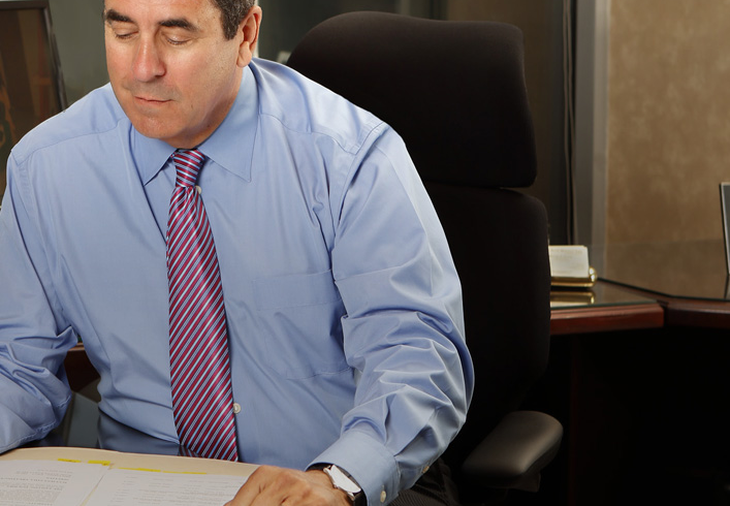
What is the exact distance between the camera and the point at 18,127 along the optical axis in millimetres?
1937

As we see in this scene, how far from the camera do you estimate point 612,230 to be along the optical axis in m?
3.08

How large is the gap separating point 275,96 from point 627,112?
6.13 ft

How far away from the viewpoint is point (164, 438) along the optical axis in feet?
4.28

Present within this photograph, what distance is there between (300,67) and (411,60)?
167 mm

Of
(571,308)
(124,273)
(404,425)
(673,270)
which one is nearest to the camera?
(404,425)

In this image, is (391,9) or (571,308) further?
(391,9)

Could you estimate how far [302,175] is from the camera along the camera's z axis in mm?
1326

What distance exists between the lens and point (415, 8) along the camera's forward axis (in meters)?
3.10

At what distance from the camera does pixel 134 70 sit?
121cm

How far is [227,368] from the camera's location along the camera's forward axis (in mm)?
1274

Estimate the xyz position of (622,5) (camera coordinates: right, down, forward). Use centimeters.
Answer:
(74, -71, 302)

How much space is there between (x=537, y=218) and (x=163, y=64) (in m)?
0.59

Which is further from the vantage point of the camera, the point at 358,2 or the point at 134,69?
the point at 358,2

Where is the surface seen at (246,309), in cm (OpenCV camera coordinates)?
(-14, 7, 129)

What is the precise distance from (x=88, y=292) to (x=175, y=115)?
0.25 metres

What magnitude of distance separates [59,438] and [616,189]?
7.16 feet

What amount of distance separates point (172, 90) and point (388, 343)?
1.26ft

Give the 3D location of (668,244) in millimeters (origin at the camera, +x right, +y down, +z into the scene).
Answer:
(788, -23, 2719)

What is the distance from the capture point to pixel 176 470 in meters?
1.03

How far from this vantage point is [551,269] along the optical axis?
2.03 m

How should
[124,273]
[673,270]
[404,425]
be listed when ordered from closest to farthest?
[404,425] → [124,273] → [673,270]

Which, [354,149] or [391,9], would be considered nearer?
[354,149]
